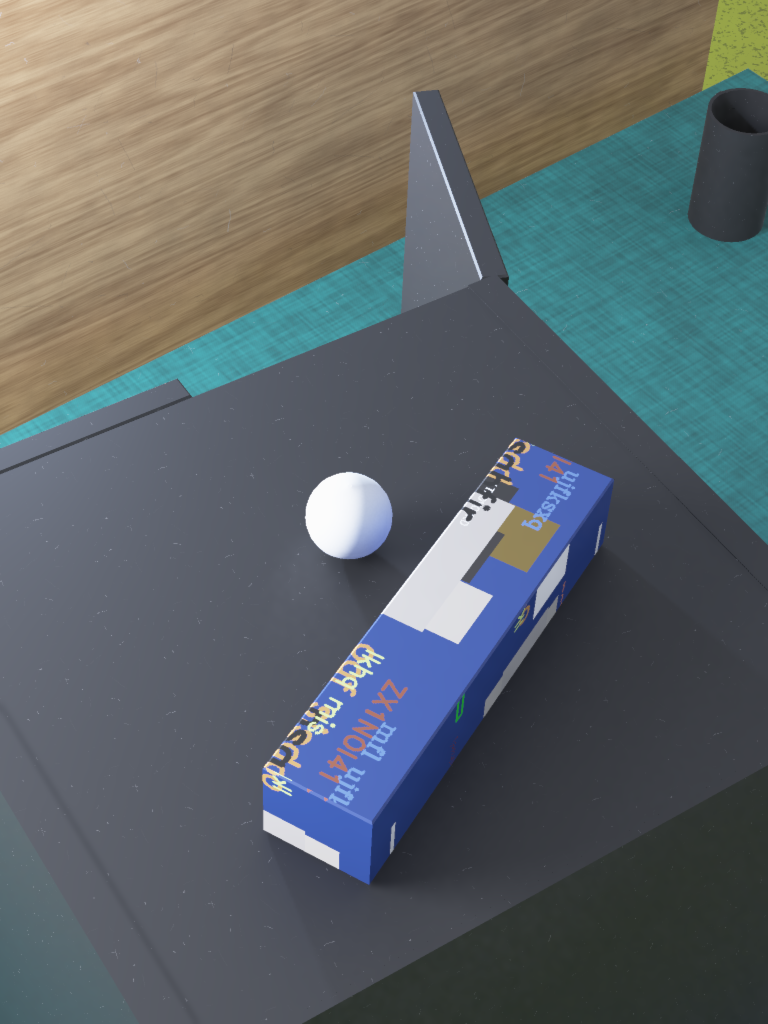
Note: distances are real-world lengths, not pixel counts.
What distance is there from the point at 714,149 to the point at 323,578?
970 mm

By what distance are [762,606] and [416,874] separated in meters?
0.193

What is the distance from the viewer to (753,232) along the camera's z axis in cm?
171.2

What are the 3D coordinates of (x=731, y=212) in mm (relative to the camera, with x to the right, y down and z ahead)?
(302, -260, 1687)

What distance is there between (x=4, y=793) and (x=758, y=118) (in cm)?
116.1

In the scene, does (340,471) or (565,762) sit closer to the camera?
(565,762)

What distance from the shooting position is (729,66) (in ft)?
10.596

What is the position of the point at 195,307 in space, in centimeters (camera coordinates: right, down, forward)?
(-16.2, -17.6, 167.4)

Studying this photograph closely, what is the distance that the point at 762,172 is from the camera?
1.660 metres

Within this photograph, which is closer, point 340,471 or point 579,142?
point 340,471

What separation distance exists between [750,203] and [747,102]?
0.087 meters

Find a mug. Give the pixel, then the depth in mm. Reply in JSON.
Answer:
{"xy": [732, 167], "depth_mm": 1653}

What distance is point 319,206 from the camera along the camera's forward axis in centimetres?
169.8

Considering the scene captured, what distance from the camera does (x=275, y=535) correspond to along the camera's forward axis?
81.1 cm

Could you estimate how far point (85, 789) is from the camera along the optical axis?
2.370ft

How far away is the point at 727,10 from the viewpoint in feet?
10.966

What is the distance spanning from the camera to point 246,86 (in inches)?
61.02

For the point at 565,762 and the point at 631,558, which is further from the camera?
the point at 631,558
